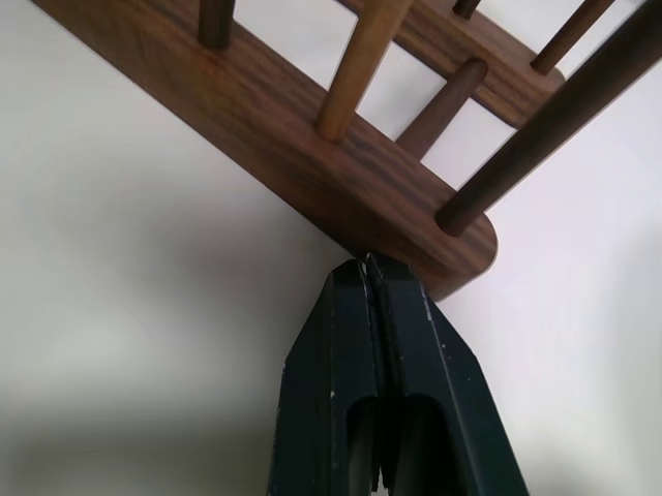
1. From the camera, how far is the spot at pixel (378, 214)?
The spot at pixel (378, 214) sits about 90mm away.
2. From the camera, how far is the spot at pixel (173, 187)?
The spot at pixel (173, 187) sits about 101mm away.
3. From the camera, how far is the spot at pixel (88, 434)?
The spot at pixel (88, 434) sits about 73mm away.
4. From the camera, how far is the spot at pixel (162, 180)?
The spot at pixel (162, 180) sits about 102mm away.
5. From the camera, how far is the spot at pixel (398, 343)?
The spot at pixel (398, 343) sits about 63mm away.
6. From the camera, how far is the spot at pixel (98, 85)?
The spot at pixel (98, 85) sits about 111mm away.
